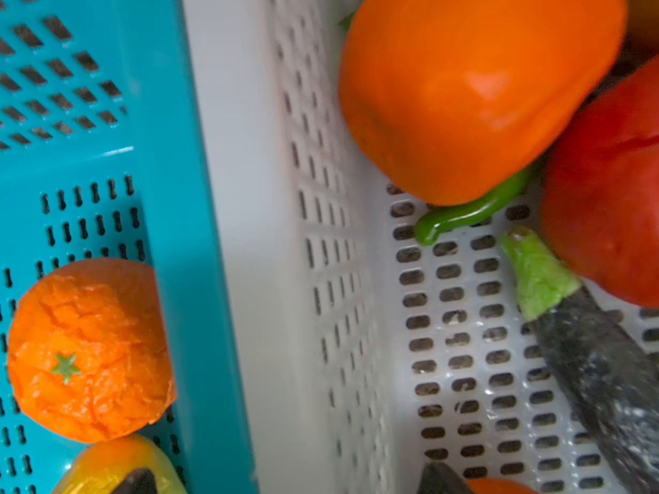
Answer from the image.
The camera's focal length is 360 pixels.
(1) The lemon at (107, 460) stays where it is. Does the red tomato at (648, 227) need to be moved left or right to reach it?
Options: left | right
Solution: left
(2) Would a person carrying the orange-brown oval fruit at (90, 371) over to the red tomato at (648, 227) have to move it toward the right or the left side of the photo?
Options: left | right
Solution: right
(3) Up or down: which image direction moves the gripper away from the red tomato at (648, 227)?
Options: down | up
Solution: down
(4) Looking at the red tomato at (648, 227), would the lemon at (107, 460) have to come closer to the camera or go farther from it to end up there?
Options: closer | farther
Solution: closer
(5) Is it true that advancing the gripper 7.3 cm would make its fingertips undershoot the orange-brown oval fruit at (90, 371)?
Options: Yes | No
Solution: No
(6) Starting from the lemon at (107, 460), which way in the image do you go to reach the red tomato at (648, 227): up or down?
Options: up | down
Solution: up
